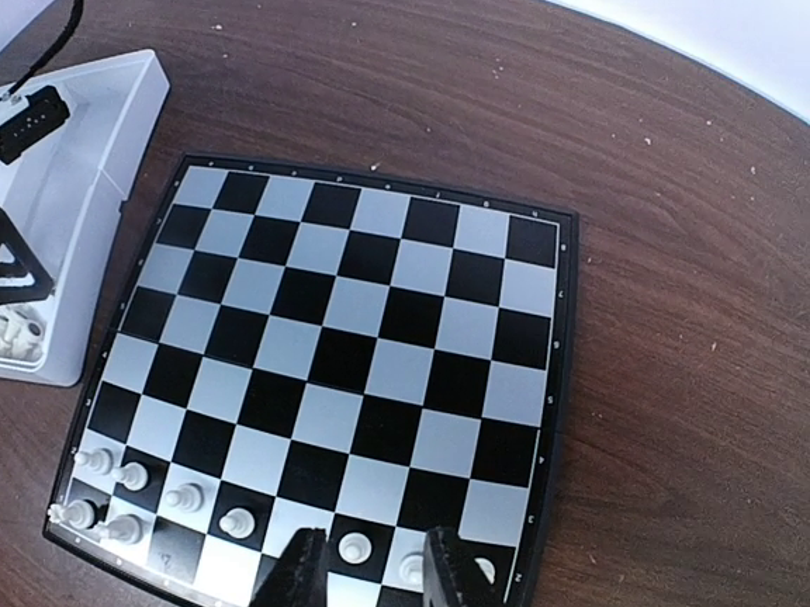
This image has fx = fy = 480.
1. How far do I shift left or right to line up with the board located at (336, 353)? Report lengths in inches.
Maybe 0.7 inches to the left.
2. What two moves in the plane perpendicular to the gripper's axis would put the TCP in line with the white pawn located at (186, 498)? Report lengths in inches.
The gripper should go 3.8 inches to the left and 3.9 inches down.
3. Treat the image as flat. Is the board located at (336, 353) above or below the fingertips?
The board located at (336, 353) appears above the fingertips in the image.
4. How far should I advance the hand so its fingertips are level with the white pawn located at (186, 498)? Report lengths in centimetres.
9.9 centimetres forward.
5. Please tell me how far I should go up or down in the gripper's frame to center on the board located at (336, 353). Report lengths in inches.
The up/down move of the end effector in its own frame that lines it up with the board located at (336, 353) is 1.7 inches down.
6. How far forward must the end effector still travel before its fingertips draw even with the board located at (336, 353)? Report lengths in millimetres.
Close to 161 millimetres.
